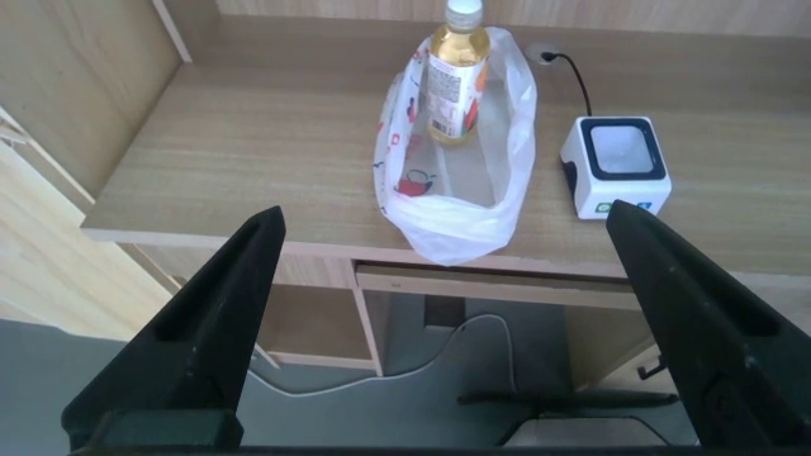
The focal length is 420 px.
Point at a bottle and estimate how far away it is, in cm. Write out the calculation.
Pixel: (460, 39)
Opposite edges: (428, 68), (485, 74)
Size in the image = sqrt((485 - 428)**2 + (74 - 68)**2) = 57 px
Physical size ~ 6.8 cm
Depth = focal length * physical size / size in the image = 420 * 6.8 / 57 = 50.1 cm
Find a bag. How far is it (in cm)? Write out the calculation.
Pixel: (472, 177)
Opposite edges: (376, 142), (533, 149)
Size in the image = sqrt((533 - 376)**2 + (149 - 142)**2) = 157 px
Physical size ~ 18.9 cm
Depth = focal length * physical size / size in the image = 420 * 18.9 / 157 = 50.6 cm
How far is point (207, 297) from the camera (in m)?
0.095
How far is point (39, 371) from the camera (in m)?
1.157
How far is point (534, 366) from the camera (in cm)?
110.9
